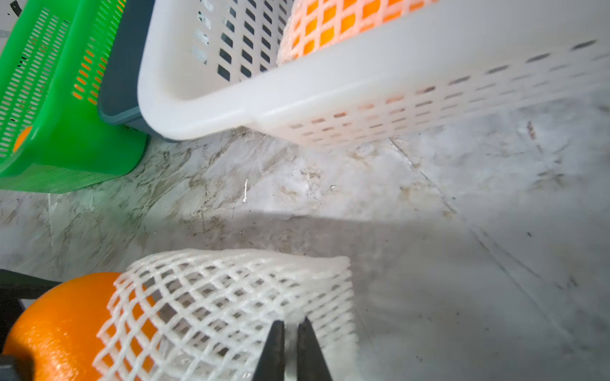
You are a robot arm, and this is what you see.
The estimated depth of the spot at pixel (497, 152) from the camera is 13.3 cm.
The estimated depth of the spot at pixel (62, 111) from the camera is 18.2 cm.
The spot at pixel (14, 261) appears at a camera distance of 35.6 cm.
